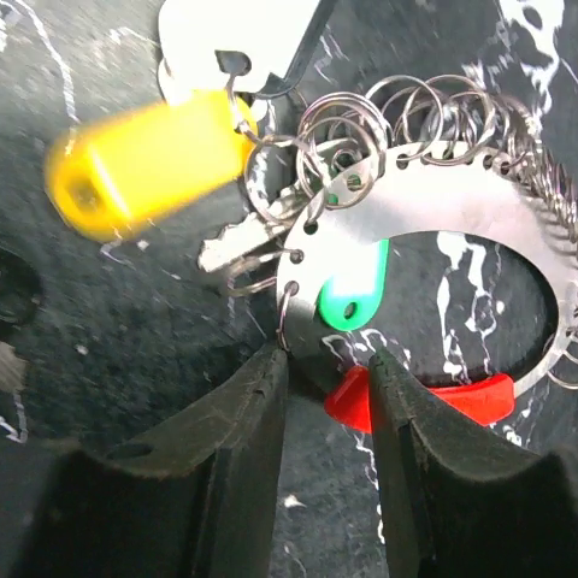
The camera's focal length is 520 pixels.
<question>The red plastic segment near (483,400) is the target. Which way does the yellow key near (131,165) have to move in the image to reach it, right or left?</question>
<answer>right</answer>
<question>Estimate the width of the yellow key near (131,165): is it below 0.4 inches? (yes/no)</question>
<answer>No.</answer>
<question>Regarding the picture, is the yellow key near (131,165) down or up from the red plastic segment near (483,400)?</question>
<answer>up</answer>
